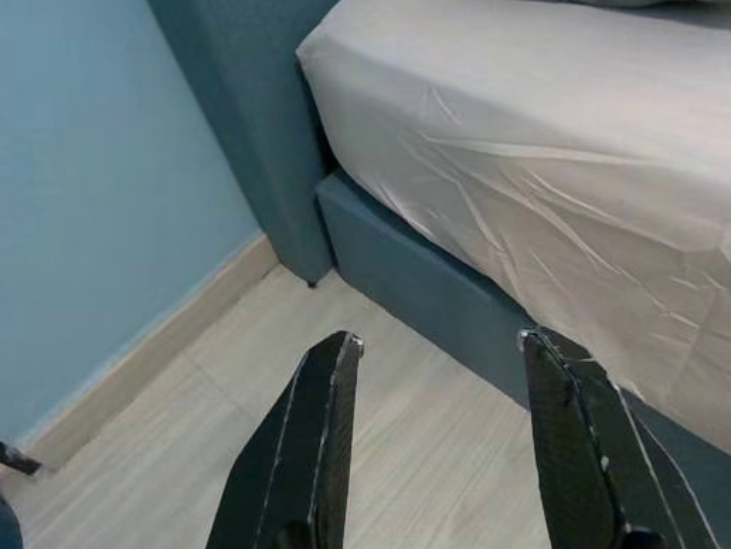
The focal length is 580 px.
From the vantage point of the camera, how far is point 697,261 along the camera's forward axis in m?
0.360

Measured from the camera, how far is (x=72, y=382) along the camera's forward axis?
30.05 inches

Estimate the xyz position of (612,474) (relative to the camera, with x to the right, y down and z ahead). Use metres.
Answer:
(0.030, 0.024, 0.067)

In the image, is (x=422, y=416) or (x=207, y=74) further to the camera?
(x=422, y=416)

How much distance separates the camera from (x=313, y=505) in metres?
0.067

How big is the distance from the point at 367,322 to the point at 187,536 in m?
0.356

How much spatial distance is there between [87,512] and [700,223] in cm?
77.2

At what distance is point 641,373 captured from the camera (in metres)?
0.457

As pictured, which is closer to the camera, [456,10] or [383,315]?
[456,10]

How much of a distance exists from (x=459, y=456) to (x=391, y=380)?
0.136 metres

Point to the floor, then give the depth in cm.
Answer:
(411,473), 69.8 cm

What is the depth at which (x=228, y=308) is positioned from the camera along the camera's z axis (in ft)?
2.899

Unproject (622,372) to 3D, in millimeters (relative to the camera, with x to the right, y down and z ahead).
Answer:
(217, 83, 473)

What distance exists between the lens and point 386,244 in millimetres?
682

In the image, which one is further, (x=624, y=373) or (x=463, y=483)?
(x=463, y=483)

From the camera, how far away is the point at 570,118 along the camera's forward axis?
39.9 cm

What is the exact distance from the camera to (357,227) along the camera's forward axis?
708 mm

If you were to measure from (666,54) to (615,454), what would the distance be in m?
0.429
